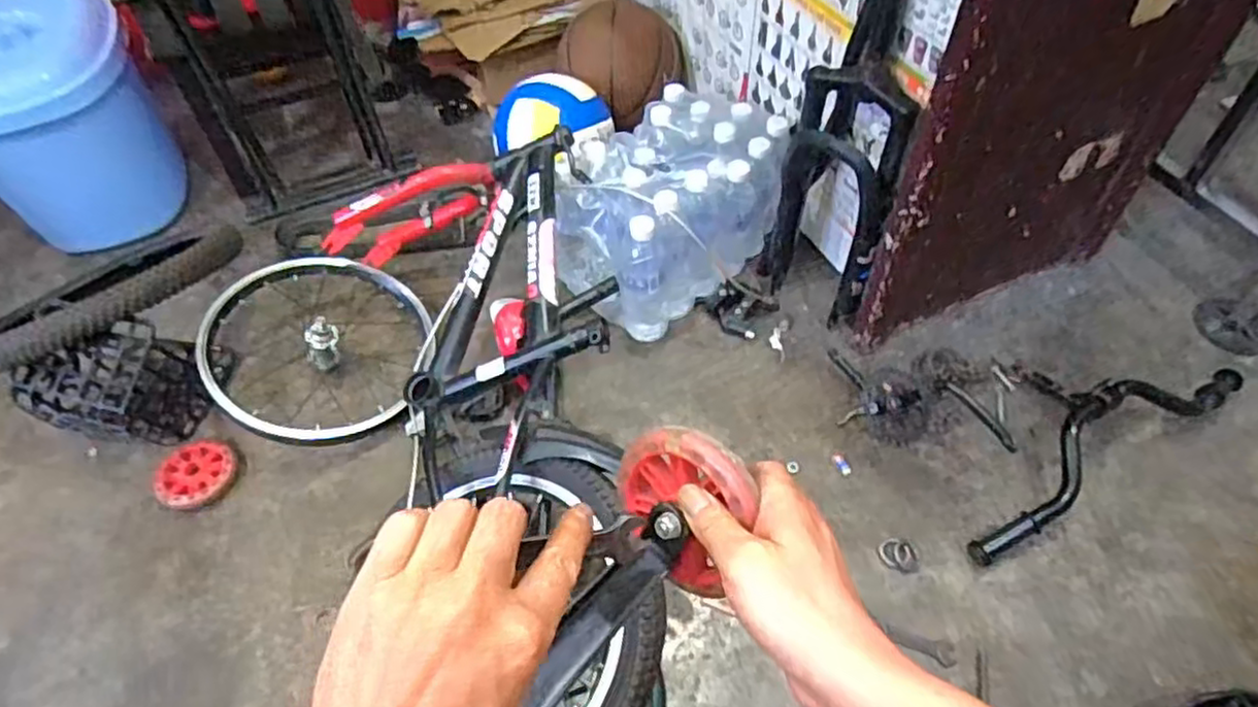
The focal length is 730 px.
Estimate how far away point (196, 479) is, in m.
0.996
